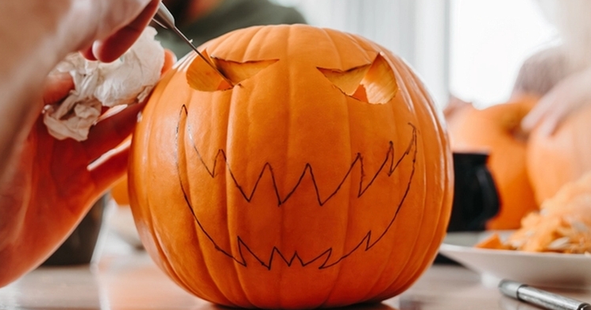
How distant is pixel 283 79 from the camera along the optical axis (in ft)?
2.16

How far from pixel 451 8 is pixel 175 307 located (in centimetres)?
523

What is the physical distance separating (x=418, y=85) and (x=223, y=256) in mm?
245

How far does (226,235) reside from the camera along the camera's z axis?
0.64 meters

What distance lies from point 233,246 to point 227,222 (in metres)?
0.02

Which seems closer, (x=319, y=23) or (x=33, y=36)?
(x=33, y=36)

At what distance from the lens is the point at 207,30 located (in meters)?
2.30

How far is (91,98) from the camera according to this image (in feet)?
2.48

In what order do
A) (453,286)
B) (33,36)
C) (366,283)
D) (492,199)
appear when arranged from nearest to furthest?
(33,36) → (366,283) → (453,286) → (492,199)

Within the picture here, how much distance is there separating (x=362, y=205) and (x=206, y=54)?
214 mm

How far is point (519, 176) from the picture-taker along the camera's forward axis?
1.26m

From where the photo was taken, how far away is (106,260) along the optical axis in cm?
113

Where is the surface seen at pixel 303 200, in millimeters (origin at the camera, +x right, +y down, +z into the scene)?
(7, 38, 625)

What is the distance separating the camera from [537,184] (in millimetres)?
1200

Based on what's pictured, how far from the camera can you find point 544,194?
1192 millimetres

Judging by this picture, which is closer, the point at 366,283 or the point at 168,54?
the point at 366,283

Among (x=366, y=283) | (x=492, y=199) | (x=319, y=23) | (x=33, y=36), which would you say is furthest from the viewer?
(x=319, y=23)

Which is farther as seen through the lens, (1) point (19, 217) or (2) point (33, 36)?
(1) point (19, 217)

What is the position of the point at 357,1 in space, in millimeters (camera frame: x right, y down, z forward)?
(408, -1004, 4944)

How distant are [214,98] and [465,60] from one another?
502cm

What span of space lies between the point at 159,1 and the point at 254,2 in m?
1.69

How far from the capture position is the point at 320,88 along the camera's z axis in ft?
2.14

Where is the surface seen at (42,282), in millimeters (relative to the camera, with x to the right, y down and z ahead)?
(-284, 144, 879)
